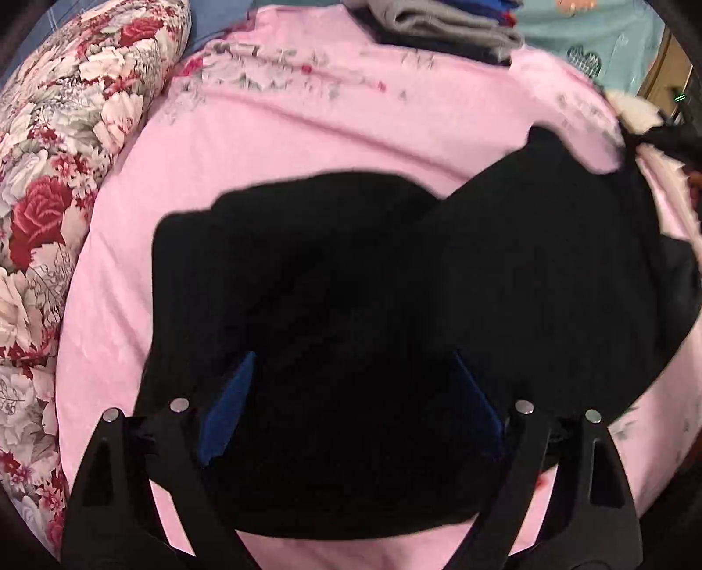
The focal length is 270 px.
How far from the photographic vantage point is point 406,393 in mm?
113

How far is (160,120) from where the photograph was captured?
211mm

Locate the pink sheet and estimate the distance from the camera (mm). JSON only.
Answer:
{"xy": [272, 140], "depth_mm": 196}

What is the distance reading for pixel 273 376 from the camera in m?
0.116

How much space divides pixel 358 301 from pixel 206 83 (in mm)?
326

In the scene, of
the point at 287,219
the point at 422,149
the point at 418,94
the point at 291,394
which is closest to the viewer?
the point at 291,394

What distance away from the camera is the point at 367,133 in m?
0.201

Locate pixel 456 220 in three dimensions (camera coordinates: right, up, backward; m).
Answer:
(0.057, 0.032, -0.136)

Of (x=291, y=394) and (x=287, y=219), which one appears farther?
(x=287, y=219)

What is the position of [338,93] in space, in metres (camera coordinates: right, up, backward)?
(-0.013, 0.187, -0.225)

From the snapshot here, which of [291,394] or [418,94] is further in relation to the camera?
[418,94]

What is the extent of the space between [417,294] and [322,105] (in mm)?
201

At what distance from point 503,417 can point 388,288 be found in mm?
79

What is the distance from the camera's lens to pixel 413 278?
0.130 metres

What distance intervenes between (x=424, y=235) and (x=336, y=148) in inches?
4.41

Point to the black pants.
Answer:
[395,285]

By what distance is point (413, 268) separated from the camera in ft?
0.429

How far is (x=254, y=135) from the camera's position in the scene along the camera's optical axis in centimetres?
19.8

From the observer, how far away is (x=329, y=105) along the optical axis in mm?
216
